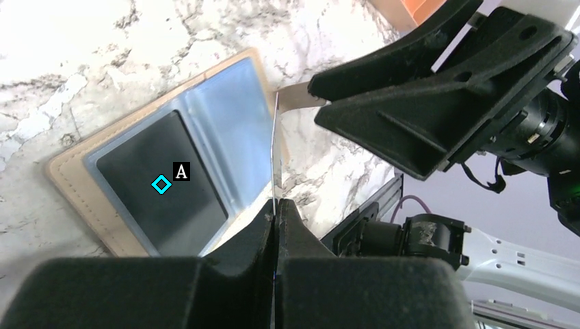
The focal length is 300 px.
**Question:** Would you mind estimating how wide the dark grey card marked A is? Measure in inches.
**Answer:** 2.0

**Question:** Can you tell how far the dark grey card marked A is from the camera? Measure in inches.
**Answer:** 6.4

